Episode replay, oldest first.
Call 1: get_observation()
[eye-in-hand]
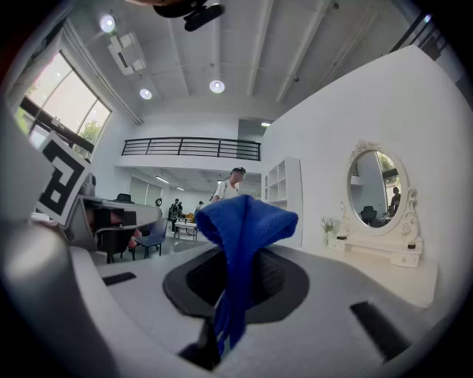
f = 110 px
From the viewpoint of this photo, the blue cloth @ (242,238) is 0.3ft away.
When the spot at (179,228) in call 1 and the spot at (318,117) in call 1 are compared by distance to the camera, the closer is the spot at (318,117) in call 1.
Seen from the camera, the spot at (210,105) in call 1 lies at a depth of 14.1ft.
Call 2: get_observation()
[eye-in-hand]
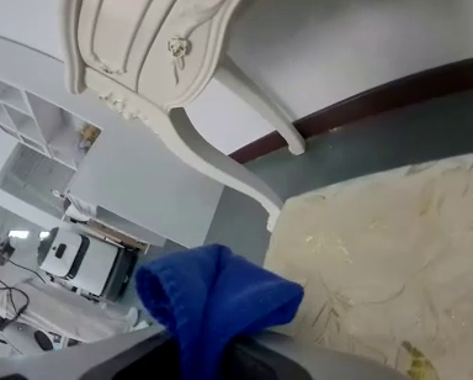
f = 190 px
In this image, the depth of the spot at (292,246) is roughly 0.4ft.
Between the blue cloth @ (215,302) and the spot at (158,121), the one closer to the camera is the blue cloth @ (215,302).
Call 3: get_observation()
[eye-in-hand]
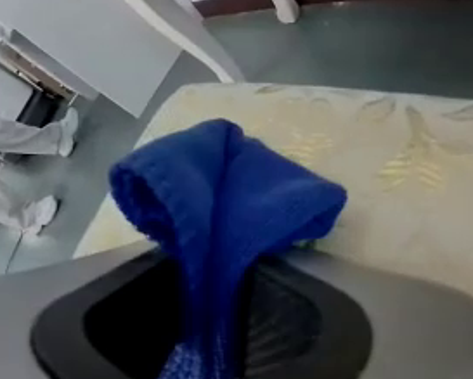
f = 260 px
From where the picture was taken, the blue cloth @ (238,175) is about 0.3ft away.
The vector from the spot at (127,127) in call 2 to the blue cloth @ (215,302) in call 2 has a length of 3.3ft.
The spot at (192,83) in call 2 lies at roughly 0.9ft from the camera.
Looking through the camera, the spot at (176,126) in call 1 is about 13.6ft away.
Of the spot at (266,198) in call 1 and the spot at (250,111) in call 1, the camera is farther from the spot at (250,111) in call 1.
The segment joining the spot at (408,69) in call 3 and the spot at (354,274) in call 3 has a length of 2.0ft.
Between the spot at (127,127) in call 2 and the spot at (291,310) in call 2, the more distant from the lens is the spot at (127,127) in call 2.
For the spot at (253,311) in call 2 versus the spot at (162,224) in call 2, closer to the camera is the spot at (253,311) in call 2.
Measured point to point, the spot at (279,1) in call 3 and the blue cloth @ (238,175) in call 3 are 2.5ft apart.
